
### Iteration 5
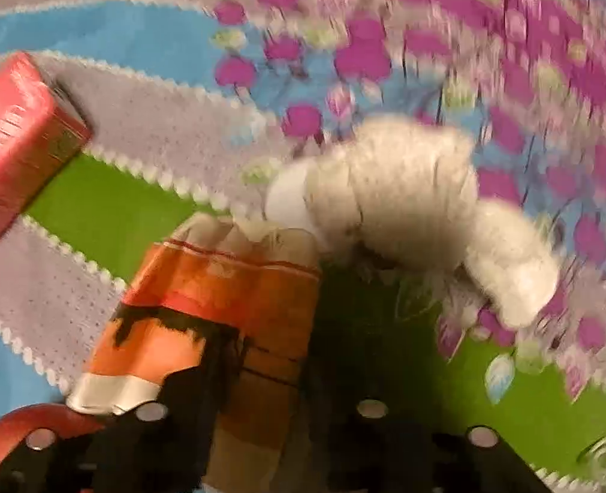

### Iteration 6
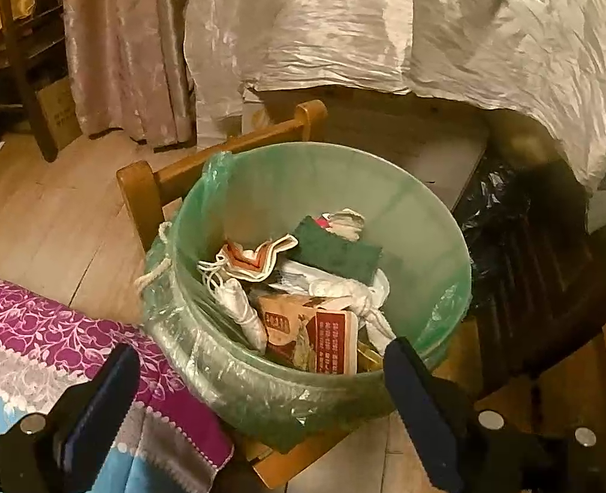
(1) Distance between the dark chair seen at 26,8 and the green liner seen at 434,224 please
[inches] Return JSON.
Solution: {"answer_in": 50.3}
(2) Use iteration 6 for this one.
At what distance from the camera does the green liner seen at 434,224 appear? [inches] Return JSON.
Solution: {"answer_in": 13.3}
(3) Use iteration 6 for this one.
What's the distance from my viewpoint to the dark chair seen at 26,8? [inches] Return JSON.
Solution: {"answer_in": 28.3}
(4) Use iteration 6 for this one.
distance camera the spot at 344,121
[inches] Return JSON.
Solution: {"answer_in": 25.4}
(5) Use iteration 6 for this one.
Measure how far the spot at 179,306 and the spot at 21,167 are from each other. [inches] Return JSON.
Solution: {"answer_in": 51.1}
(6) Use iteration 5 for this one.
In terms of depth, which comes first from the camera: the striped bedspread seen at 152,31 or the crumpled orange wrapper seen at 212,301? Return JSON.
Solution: {"answer": "crumpled orange wrapper"}
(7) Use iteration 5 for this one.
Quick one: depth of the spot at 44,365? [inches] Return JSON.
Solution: {"answer_in": 5.2}
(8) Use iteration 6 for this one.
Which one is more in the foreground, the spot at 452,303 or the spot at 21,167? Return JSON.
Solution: {"answer": "spot at 452,303"}
